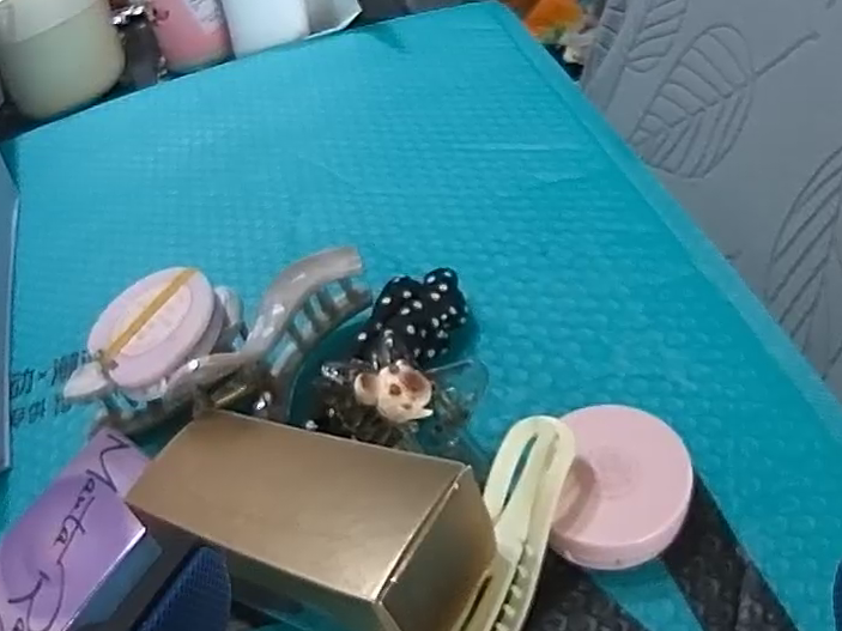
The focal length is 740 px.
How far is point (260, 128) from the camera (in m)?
0.394
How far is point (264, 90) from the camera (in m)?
0.421
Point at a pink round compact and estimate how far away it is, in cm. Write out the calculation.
Position in the image: (630, 484)
Endpoints: (567, 483), (690, 496)
Size in pixels = sqrt((690 - 567)^2 + (496 - 483)^2) = 124 px
Physical size: about 3.6 cm
Distance = focal length * physical size / size in pixels = 740 * 3.6 / 124 = 21.5 cm
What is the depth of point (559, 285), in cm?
29.9
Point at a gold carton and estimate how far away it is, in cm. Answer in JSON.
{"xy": [364, 544], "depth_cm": 16.3}
